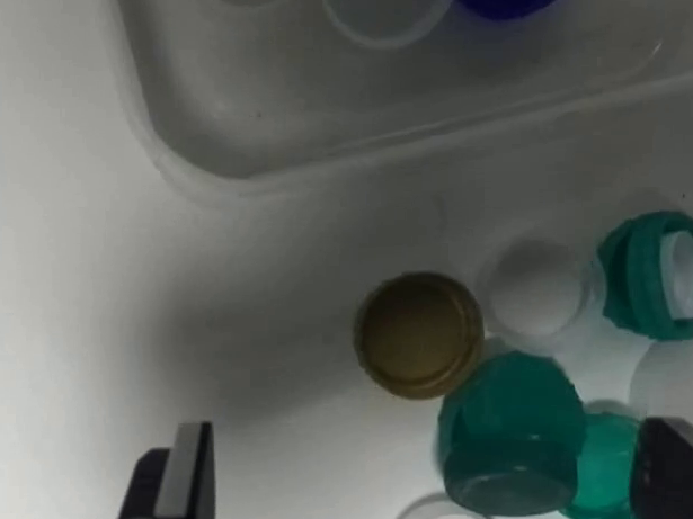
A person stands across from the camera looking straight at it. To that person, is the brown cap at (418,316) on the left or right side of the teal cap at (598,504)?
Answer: right
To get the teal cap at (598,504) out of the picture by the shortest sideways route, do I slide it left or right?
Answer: right
